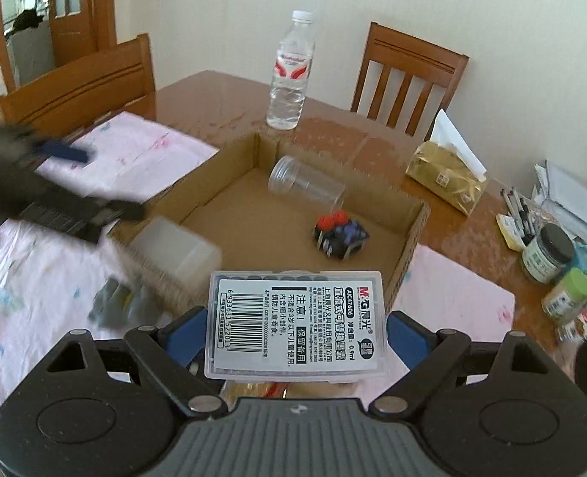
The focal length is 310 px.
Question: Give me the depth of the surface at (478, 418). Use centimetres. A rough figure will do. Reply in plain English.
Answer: I'd estimate 5 cm.

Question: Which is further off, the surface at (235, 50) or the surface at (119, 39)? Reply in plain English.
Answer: Looks like the surface at (119, 39).

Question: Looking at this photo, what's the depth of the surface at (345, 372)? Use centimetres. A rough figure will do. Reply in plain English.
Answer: That's 11 cm.

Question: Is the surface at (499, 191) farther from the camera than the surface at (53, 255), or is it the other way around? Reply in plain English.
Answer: I'd go with the surface at (499, 191).

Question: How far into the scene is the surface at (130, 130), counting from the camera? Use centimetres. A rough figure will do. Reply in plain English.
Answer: 50 cm or so.

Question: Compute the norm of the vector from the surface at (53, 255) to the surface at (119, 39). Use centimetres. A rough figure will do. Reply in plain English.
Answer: It comes to 199 cm.

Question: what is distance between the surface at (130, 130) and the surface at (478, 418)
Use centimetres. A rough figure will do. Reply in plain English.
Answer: It's about 61 cm.

